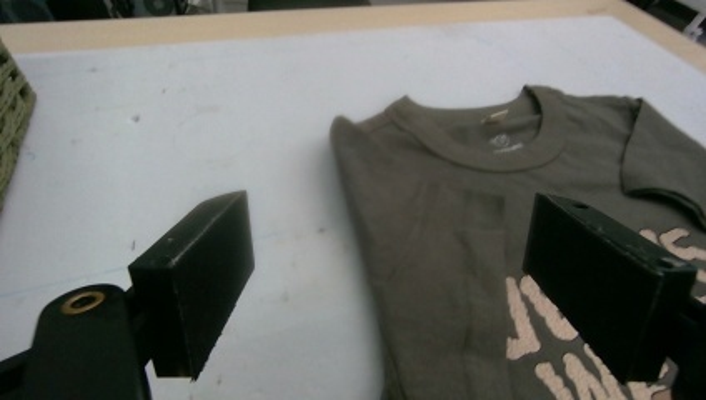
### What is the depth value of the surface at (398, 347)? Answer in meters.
0.163 m

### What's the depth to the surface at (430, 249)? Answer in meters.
0.197 m

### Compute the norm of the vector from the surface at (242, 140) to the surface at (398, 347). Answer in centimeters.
15.7 cm

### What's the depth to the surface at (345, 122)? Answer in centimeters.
24.9 cm

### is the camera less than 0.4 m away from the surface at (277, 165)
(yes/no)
yes

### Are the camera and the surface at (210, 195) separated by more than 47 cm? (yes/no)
no

